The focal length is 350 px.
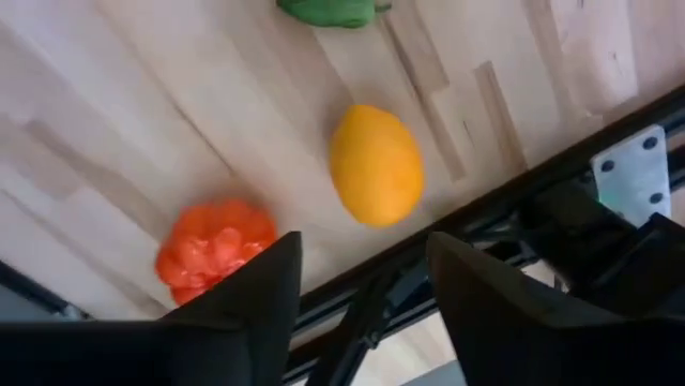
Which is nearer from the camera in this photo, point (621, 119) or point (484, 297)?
point (484, 297)

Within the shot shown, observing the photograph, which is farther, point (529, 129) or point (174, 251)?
point (529, 129)

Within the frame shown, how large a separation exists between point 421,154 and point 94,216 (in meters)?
0.232

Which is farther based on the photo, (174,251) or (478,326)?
(174,251)

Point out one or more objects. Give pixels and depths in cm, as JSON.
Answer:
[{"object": "rounded lemon", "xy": [374, 164], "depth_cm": 19.2}]

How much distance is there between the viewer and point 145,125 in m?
0.215

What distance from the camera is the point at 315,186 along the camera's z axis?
24.9cm

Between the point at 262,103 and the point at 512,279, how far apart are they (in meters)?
0.182

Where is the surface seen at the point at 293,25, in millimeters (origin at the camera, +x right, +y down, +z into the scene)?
(-27, -94, 197)

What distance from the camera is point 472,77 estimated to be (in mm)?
223

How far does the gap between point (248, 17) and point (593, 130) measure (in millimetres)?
247

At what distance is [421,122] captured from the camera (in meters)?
0.235

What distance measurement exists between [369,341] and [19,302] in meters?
0.263

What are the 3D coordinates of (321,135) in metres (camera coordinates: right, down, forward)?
(-0.013, -0.036, 0.231)

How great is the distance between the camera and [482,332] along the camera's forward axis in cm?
7.5

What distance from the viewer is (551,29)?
214mm

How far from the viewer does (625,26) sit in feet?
0.713

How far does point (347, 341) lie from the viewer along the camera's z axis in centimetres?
23.9
